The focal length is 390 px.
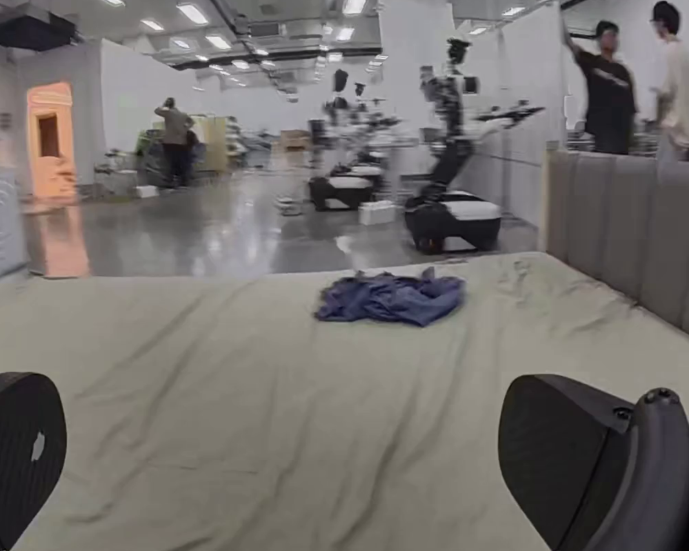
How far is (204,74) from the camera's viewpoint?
697.5 cm

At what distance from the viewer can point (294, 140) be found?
715.7cm

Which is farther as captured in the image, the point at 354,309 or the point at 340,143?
the point at 340,143

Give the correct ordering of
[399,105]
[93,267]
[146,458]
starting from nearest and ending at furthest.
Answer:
[146,458] < [93,267] < [399,105]

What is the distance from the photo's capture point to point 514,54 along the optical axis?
2.852 metres

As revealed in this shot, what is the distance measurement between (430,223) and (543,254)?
147.3 cm

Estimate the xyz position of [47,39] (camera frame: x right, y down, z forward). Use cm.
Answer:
(-538.4, -413.8, 479.7)

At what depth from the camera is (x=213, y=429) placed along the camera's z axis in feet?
1.814

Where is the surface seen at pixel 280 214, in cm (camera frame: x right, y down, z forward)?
(-69.4, -65.4, 418.8)

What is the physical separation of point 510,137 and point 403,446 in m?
3.441

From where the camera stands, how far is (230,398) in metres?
0.633

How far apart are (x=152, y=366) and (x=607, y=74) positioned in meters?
3.345

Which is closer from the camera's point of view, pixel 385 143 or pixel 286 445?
pixel 286 445

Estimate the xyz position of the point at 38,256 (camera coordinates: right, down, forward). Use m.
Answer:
(-2.676, -0.049, 2.758)

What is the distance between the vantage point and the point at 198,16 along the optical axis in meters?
6.346

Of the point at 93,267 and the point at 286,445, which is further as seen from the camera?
the point at 93,267

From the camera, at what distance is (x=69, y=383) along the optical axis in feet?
1.976

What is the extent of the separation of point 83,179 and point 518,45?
7.487 m

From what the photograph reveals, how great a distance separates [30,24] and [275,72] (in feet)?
16.281

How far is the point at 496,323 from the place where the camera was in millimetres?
863

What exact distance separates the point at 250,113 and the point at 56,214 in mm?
4257

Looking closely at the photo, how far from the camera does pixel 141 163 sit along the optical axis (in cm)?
605.2

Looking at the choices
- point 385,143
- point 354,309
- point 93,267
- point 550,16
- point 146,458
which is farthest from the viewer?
point 385,143
